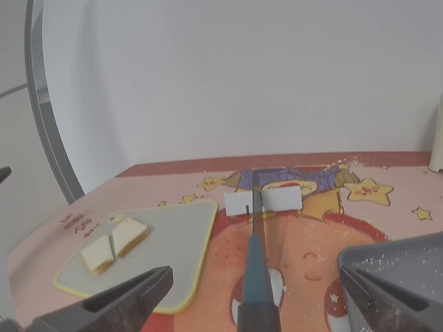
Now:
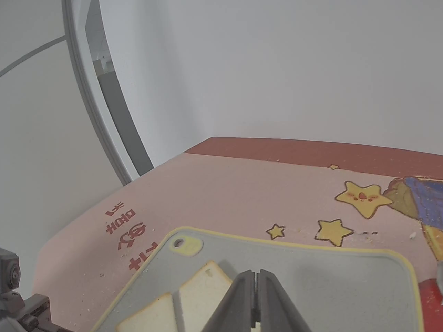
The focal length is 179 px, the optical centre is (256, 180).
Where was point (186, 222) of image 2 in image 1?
[116, 211]
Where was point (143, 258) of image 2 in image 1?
[92, 231]
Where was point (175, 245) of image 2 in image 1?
[110, 220]
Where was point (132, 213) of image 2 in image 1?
[80, 216]
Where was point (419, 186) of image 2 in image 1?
[249, 172]
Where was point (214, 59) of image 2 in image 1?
[134, 104]
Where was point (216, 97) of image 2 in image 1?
[137, 132]
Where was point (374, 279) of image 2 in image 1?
[198, 211]
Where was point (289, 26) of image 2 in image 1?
[179, 84]
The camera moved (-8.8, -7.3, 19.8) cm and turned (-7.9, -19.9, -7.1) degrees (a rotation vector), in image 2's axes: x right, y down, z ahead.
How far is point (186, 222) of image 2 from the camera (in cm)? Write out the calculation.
Match in image 1: (116, 211)
Lens distortion: too large to triangulate
Depth by eye ≈ 22.9 cm
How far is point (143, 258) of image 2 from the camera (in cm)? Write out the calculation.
Match in image 1: (92, 231)
Lens distortion: too large to triangulate
Depth by eye ≈ 18.6 cm
